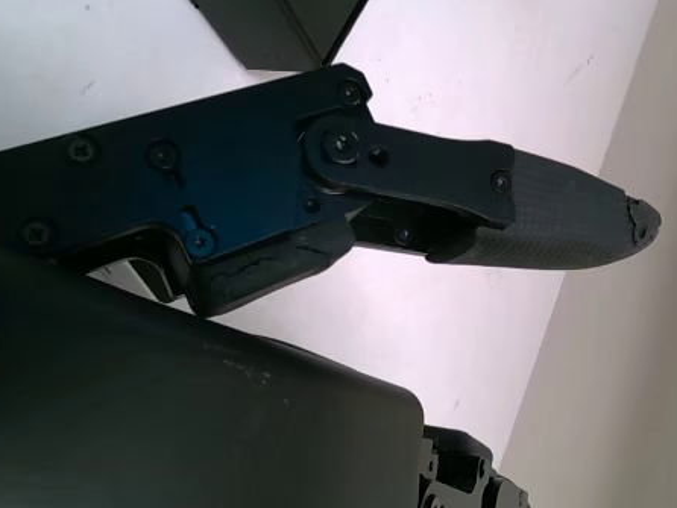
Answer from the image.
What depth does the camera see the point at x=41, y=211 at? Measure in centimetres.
7.4 centimetres
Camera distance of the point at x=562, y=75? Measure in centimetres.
52.6 centimetres
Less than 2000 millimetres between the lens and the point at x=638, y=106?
Yes
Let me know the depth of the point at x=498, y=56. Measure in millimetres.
405 millimetres
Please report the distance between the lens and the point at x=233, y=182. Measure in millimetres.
84 millimetres
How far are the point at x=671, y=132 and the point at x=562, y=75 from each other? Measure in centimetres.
35.4 centimetres
